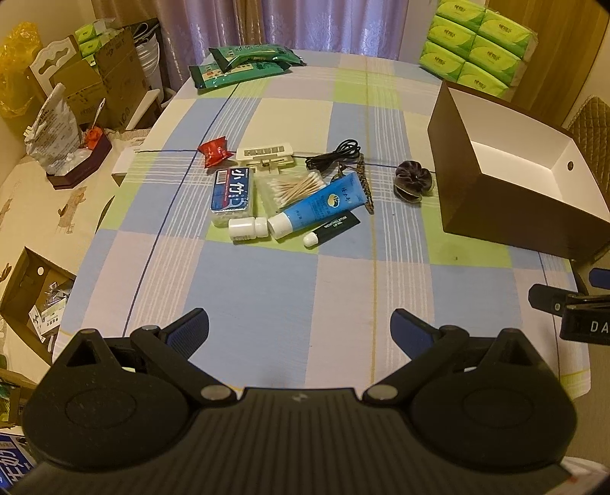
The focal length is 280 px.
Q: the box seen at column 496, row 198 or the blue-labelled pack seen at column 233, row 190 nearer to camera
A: The box
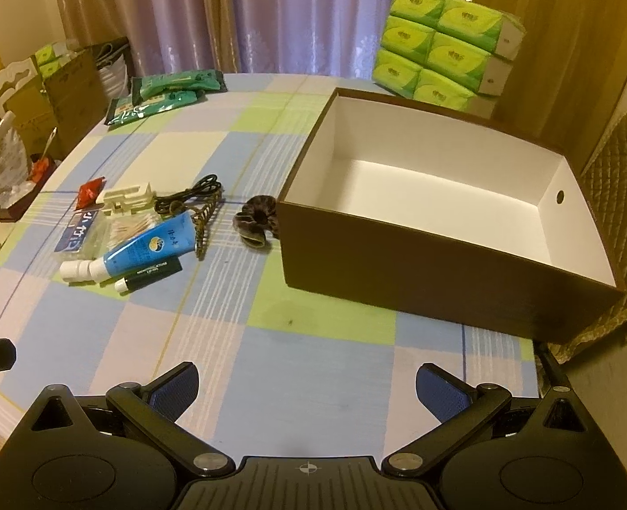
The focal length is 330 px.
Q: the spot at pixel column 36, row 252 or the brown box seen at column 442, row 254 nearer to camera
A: The brown box seen at column 442, row 254
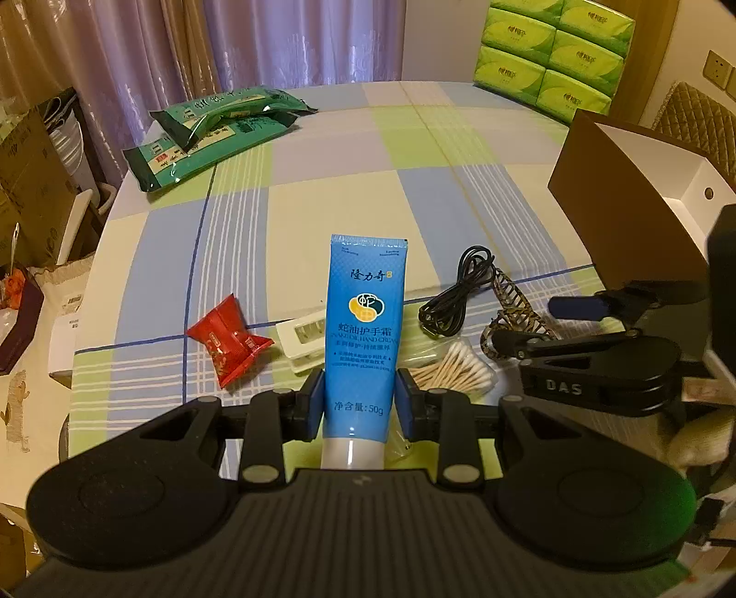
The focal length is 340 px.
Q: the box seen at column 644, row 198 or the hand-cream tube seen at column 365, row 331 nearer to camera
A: The hand-cream tube
